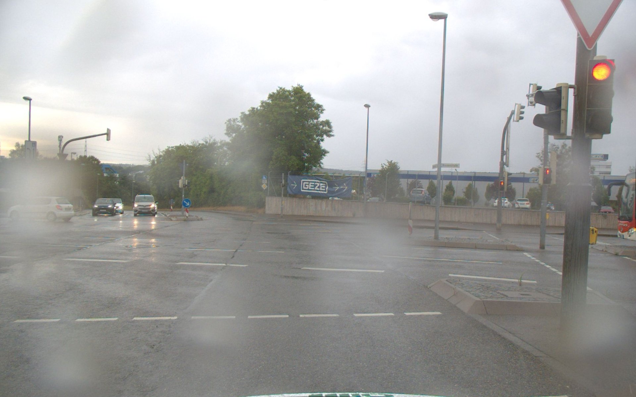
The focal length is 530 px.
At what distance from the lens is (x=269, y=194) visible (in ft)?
160

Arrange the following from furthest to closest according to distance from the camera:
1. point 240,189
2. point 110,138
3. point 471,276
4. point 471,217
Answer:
point 240,189
point 110,138
point 471,217
point 471,276

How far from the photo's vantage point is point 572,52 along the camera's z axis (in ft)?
20.7

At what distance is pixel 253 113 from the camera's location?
5768cm

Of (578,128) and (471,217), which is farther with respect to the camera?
(471,217)

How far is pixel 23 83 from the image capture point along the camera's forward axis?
121 ft

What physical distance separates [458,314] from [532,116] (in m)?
2.61

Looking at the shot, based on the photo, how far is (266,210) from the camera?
154 feet

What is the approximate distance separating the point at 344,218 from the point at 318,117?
1635 cm

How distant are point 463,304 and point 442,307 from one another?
360 mm

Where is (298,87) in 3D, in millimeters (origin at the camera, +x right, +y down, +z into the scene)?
(-2281, -9563, 49586)

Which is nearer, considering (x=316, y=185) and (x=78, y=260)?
(x=78, y=260)

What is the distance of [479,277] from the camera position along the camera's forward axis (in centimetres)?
1087

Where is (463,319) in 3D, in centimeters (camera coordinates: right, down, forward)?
(178, 150, 678)

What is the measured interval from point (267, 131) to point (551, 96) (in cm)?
4436

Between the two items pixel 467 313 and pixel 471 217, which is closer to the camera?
pixel 467 313

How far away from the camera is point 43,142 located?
125ft

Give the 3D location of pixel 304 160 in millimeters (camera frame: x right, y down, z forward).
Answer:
(-1928, -3387, 54218)

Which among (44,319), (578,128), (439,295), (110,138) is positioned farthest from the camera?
(110,138)

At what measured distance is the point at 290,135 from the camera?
4800cm

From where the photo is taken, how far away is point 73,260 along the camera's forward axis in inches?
513

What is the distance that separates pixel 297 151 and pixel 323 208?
9474 mm

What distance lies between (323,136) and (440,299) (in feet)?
140
